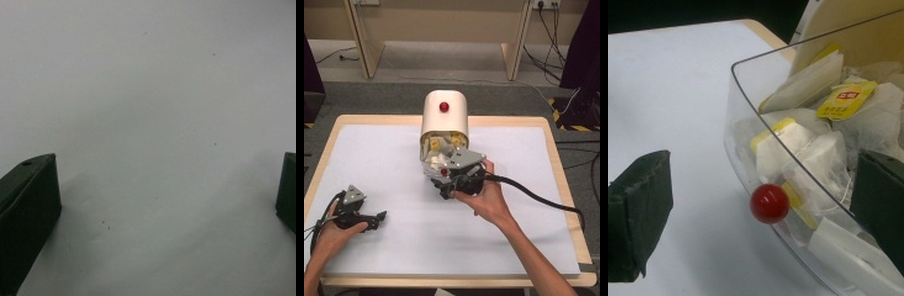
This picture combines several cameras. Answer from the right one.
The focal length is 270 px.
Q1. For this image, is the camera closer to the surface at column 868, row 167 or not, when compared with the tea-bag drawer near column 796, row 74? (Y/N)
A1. Y

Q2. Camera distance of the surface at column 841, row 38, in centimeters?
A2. The depth is 16.5 cm.

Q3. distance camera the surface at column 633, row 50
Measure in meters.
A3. The camera is 0.381 m from the surface at column 633, row 50.

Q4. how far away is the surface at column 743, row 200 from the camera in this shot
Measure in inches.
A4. It's about 10.5 in away.

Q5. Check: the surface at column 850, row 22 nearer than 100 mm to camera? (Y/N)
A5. N

